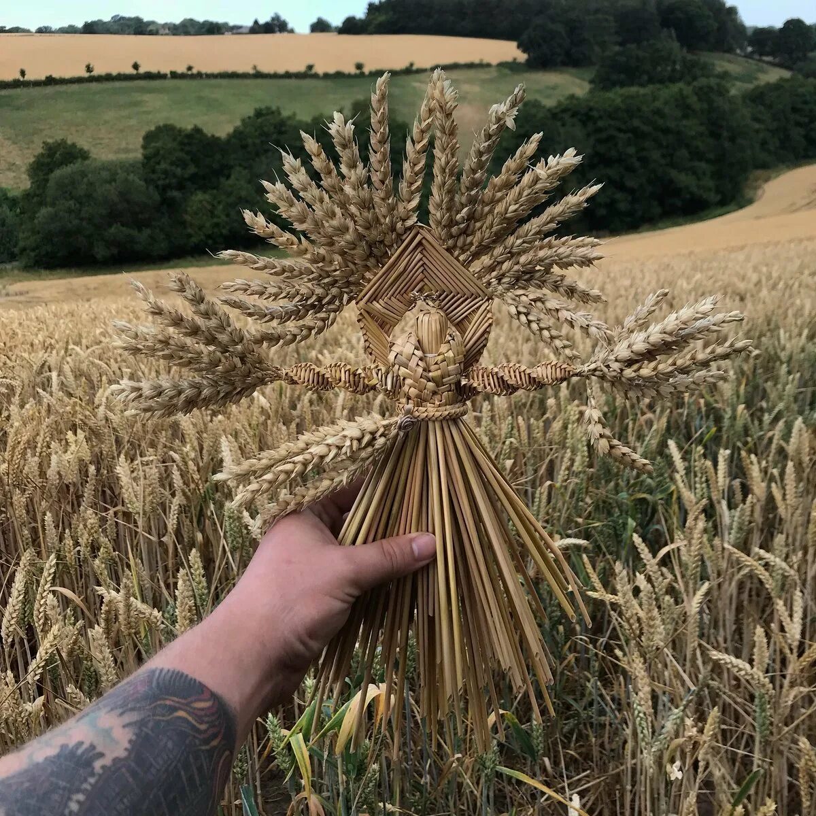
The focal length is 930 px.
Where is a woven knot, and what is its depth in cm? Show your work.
Pixel: (429, 415)
Opposite edges: (396, 421), (466, 407)
Size in pixels = sqrt((466 - 396)^2 + (421 - 407)^2) = 71 px
Actual size ≈ 5.0 cm
Depth = focal length * actual size / size in pixels = 930 * 5.0 / 71 = 65.5 cm
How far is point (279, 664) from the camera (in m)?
0.669
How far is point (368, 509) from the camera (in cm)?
67.0
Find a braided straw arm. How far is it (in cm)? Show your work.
Pixel: (342, 378)
Opposite edges: (281, 374), (398, 383)
Size in pixels = sqrt((398 - 281)^2 + (383 - 374)^2) = 117 px
Actual size ≈ 8.4 cm
Depth = focal length * actual size / size in pixels = 930 * 8.4 / 117 = 66.8 cm
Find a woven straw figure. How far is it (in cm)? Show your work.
Pixel: (425, 383)
Opposite edges: (386, 75), (484, 746)
Size in pixels = sqrt((484 - 386)^2 + (746 - 75)^2) = 678 px
Actual size ≈ 47.0 cm
Depth = focal length * actual size / size in pixels = 930 * 47.0 / 678 = 64.5 cm
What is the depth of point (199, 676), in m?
0.636
